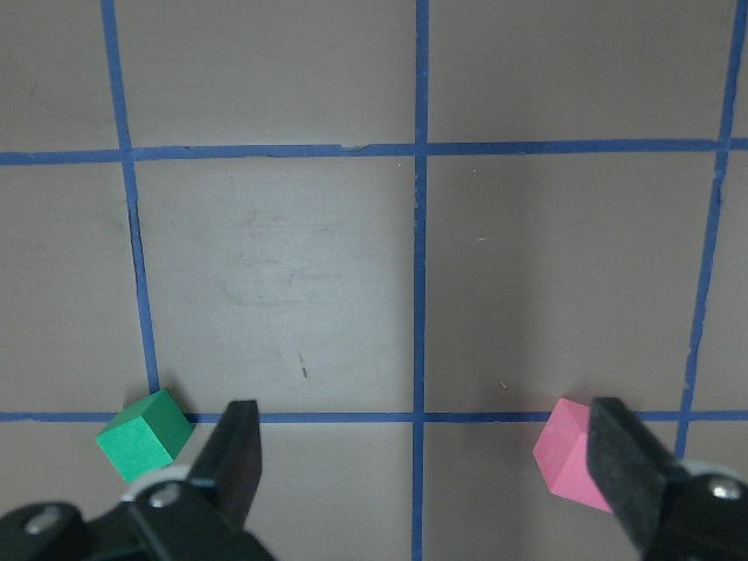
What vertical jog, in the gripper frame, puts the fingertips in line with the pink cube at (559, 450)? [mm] down by 161mm
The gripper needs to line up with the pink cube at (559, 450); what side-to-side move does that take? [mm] right by 128mm
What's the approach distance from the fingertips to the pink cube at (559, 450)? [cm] about 26.9cm
